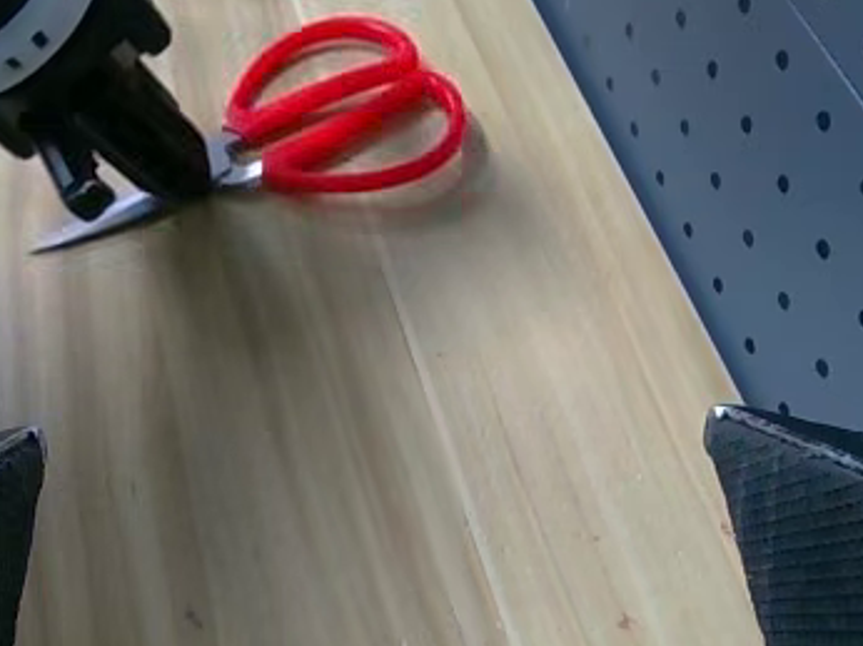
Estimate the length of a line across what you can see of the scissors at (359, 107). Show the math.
Physical span ≈ 8.9 cm
Opposite edges: (228, 107), (465, 107)
Span in pixels = 465 − 228 = 237 px
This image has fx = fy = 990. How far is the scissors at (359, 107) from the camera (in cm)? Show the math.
Depth = focal length × physical span / span in pixels = 990 × 8.9 / 237 = 37.2 cm
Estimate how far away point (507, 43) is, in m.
0.395
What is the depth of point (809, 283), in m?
0.281
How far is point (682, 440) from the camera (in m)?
0.304
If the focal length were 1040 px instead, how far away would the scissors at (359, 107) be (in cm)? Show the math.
Depth = focal length × physical span / span in pixels = 1040 × 8.9 / 237 = 39.1 cm
